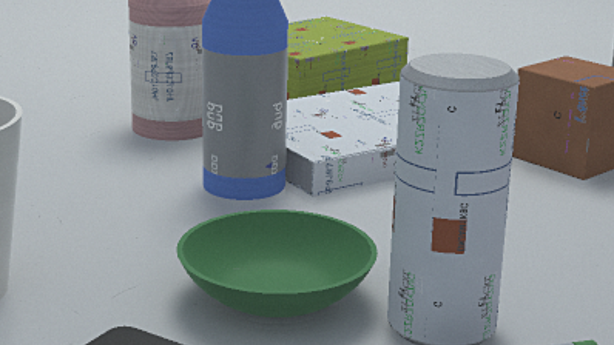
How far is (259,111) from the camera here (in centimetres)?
67.4

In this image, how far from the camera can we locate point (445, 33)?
1.140 m

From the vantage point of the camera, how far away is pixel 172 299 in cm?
56.2

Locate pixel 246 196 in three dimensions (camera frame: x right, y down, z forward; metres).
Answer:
(-0.039, 0.015, 0.692)

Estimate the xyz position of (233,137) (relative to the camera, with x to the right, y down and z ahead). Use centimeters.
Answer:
(-4.6, -2.2, 67.8)

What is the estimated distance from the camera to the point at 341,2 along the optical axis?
1279 millimetres

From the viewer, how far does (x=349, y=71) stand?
0.899m

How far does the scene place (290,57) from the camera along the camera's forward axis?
34.05 inches

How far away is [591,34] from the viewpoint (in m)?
1.146

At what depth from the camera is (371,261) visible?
0.549m

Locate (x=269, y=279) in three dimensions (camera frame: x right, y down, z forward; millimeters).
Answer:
(-20, 57, 578)

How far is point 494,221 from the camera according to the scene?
501 millimetres
